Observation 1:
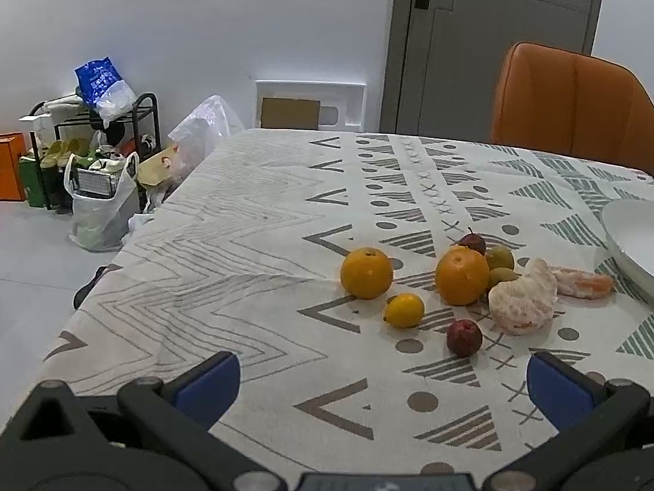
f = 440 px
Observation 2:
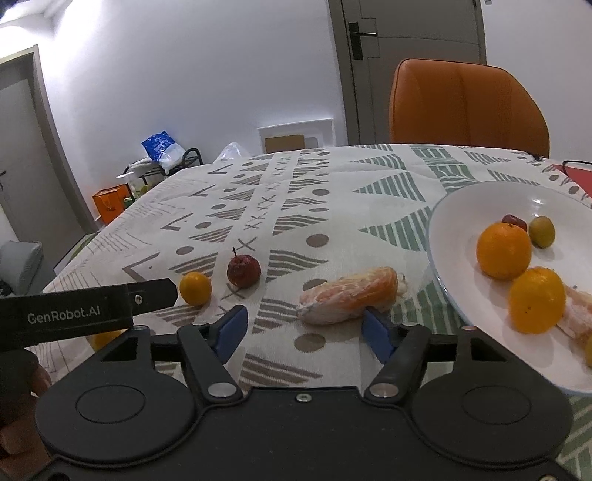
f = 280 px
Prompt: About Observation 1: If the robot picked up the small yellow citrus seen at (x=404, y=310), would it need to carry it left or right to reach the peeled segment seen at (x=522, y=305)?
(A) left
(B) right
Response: (B) right

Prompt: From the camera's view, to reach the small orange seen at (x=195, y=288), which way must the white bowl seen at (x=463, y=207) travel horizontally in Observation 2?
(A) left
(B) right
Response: (A) left

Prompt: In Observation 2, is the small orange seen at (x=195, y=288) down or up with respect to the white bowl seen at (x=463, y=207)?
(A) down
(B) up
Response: (A) down

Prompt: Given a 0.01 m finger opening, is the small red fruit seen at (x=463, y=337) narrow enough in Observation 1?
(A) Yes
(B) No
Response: (B) No

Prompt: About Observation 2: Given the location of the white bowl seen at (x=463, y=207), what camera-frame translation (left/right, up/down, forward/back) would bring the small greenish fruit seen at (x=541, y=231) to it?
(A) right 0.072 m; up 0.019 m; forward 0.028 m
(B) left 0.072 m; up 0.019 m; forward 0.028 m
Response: (B) left 0.072 m; up 0.019 m; forward 0.028 m

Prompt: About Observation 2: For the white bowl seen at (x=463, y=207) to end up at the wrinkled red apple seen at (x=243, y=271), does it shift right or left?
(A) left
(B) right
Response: (A) left

